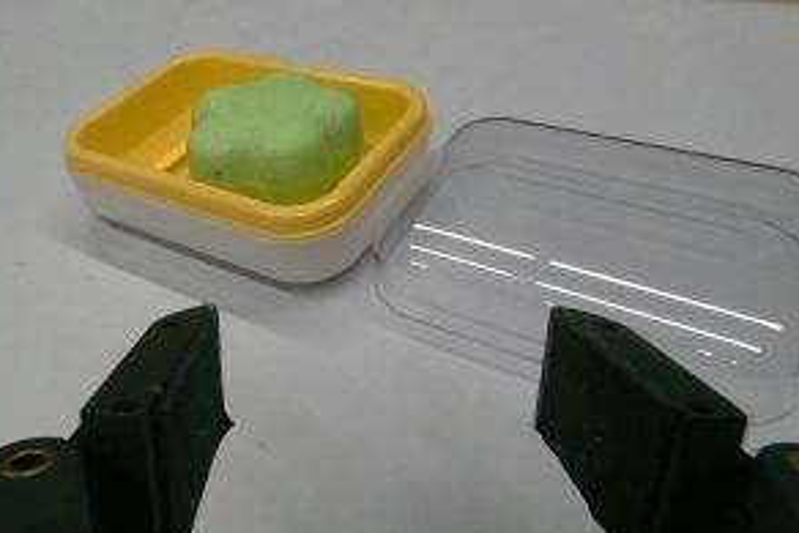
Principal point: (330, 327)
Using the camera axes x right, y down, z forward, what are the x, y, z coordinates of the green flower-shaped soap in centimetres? (-1.8, -6.5, 20.0)
